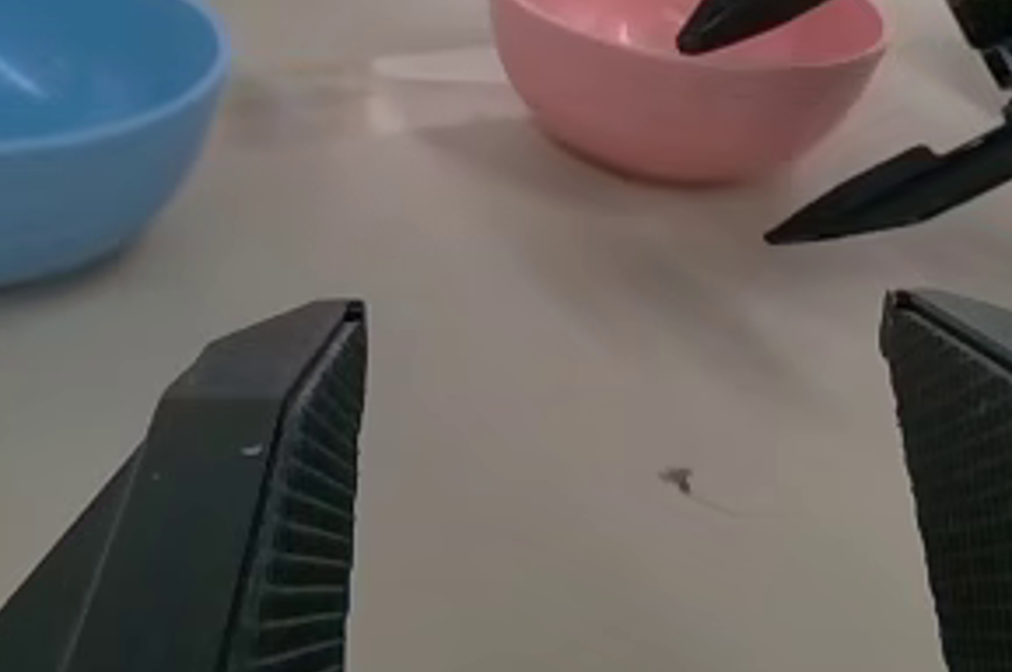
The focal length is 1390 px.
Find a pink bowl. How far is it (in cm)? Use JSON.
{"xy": [569, 75], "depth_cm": 43.1}
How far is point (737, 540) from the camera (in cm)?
30.2
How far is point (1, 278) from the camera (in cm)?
34.6
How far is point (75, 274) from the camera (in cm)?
36.3
